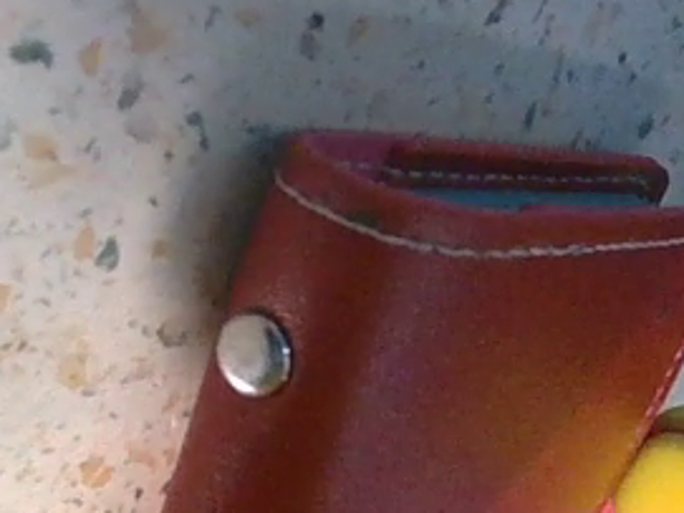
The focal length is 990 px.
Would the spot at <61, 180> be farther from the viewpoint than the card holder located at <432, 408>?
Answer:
no
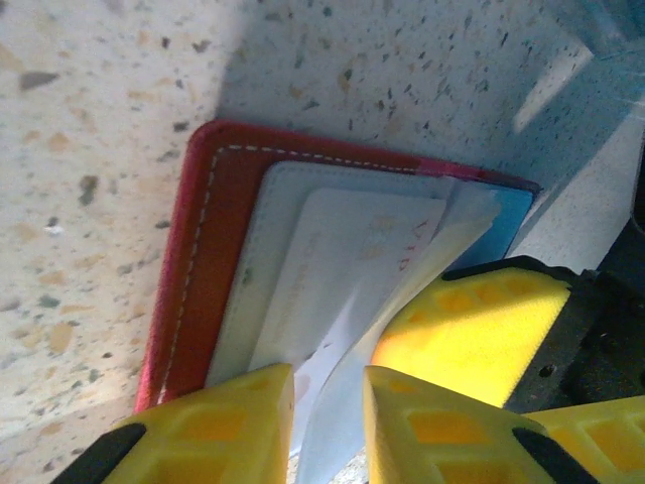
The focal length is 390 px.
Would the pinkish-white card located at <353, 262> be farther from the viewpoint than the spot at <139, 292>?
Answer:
yes
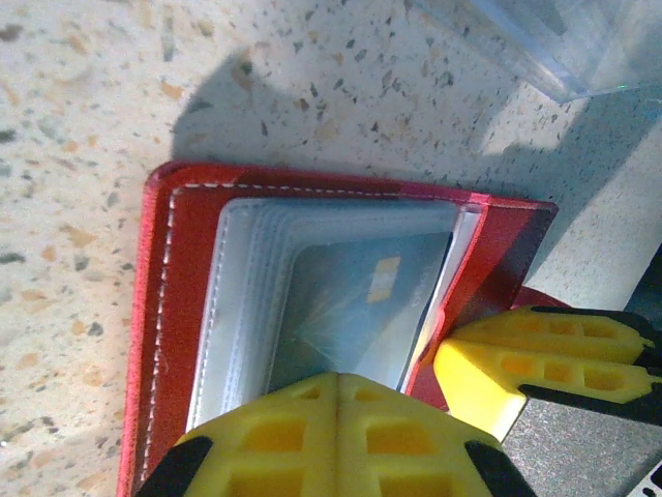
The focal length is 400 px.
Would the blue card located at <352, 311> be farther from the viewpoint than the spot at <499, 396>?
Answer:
no
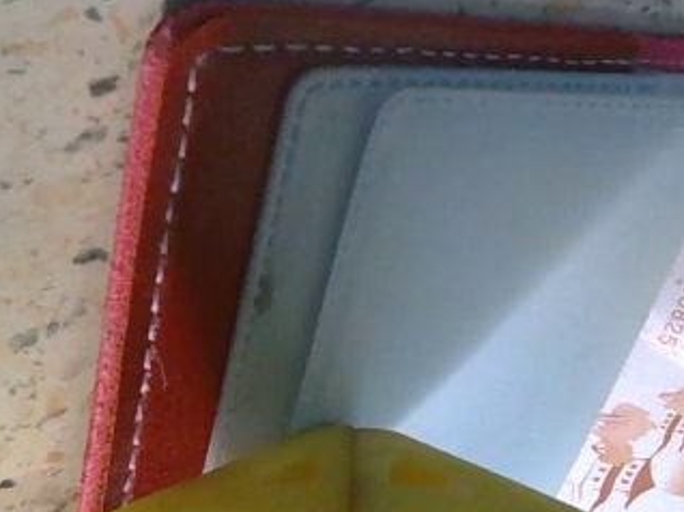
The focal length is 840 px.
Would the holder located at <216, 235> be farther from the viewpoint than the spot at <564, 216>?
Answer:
no
